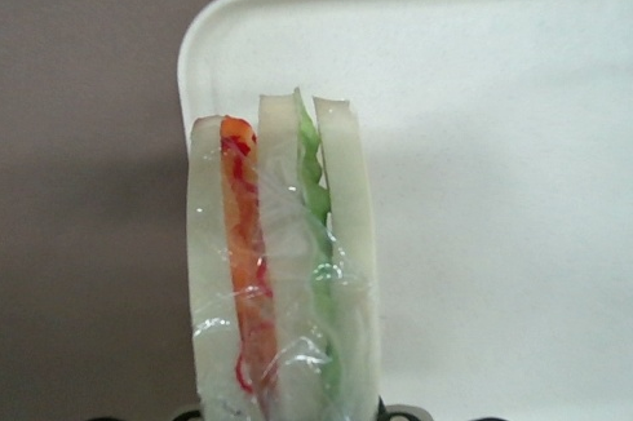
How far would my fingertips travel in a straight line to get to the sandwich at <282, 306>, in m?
0.064 m.
